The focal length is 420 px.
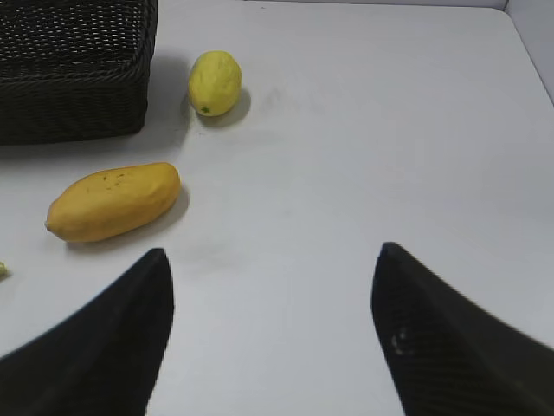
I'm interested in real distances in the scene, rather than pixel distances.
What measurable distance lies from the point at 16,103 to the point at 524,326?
0.44 m

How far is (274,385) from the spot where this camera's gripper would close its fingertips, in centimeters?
19.6

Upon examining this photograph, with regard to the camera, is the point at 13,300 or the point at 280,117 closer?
the point at 13,300

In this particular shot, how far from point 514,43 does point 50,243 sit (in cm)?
53.4

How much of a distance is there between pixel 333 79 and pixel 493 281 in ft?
0.86

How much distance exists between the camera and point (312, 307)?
12.45 inches

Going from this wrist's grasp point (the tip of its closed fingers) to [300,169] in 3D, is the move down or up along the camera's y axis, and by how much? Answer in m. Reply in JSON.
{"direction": "up", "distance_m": 0.047}

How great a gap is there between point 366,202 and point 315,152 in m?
0.07

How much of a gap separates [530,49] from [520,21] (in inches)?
1.87

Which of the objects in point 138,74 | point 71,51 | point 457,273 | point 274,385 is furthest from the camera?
point 71,51

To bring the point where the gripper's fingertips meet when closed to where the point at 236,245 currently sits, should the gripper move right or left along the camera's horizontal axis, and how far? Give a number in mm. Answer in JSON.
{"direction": "left", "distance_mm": 34}

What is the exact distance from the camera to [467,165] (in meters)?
0.39

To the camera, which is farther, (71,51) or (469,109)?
(71,51)

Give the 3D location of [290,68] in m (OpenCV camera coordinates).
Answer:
(0.013, -0.142, 0.487)

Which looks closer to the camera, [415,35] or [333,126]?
[333,126]

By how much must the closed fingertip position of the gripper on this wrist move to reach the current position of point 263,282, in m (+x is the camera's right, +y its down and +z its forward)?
(-0.011, 0.045, 0.210)

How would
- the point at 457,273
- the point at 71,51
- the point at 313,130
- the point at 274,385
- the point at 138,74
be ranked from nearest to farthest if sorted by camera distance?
the point at 274,385 → the point at 457,273 → the point at 138,74 → the point at 313,130 → the point at 71,51

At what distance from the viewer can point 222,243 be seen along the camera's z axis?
352 millimetres

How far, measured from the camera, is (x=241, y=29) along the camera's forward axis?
536mm

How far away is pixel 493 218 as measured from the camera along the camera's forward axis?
13.85 inches

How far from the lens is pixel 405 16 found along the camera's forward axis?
1.785 feet

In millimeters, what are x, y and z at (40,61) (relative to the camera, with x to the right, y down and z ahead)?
(-278, -151, 498)

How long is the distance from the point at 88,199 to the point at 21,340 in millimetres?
113

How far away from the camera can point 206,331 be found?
312mm

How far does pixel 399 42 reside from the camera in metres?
0.51

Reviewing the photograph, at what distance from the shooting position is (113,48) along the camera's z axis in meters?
0.50

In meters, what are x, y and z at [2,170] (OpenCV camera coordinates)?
(-0.268, -0.021, 0.415)
